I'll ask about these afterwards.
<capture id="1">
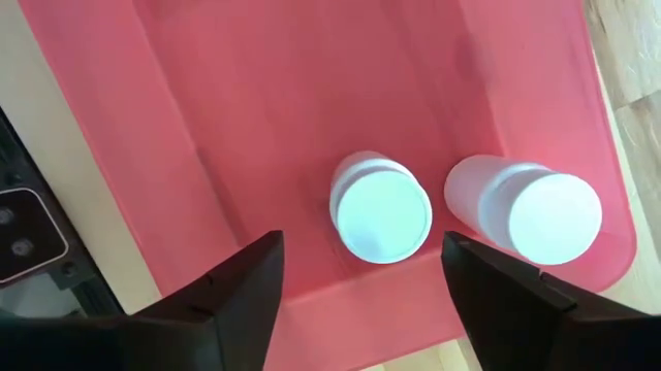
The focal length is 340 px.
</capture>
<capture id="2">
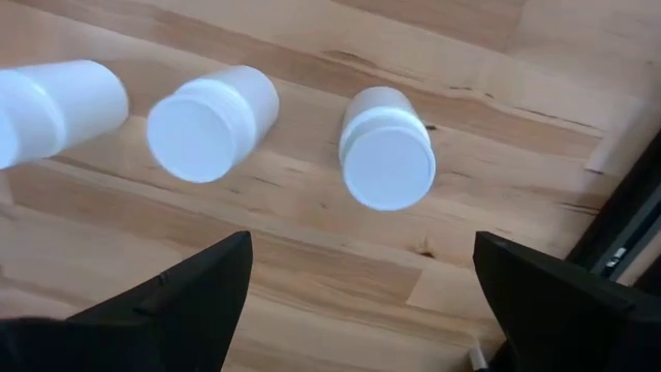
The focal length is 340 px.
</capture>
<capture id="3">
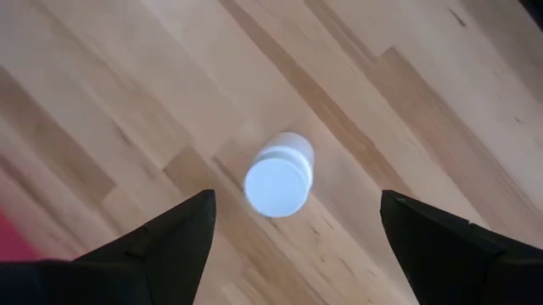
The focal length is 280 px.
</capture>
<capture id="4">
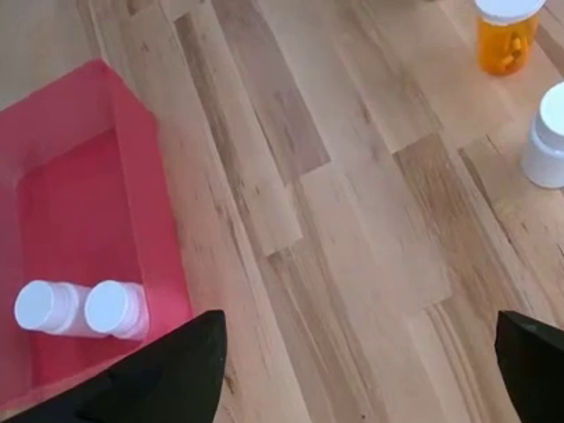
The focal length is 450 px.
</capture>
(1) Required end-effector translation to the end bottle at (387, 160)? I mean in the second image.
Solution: Right: 0.009 m / up: 0.020 m / forward: 0.026 m.
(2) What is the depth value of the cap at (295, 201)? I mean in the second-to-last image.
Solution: 0.152 m.
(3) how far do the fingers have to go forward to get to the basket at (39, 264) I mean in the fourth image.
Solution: 0.298 m.
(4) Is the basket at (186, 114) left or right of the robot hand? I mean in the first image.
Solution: Left.
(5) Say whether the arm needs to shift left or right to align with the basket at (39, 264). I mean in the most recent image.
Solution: Left.
